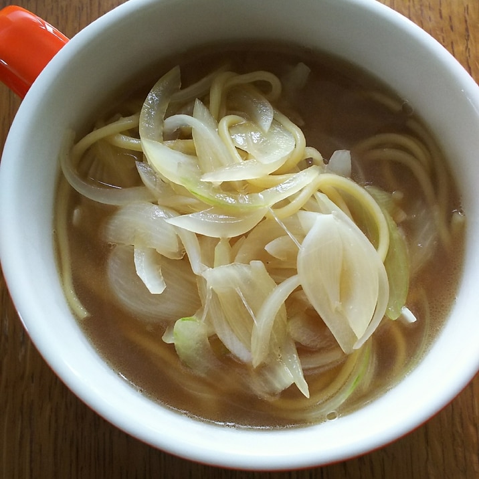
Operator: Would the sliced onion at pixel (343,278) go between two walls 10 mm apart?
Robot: No
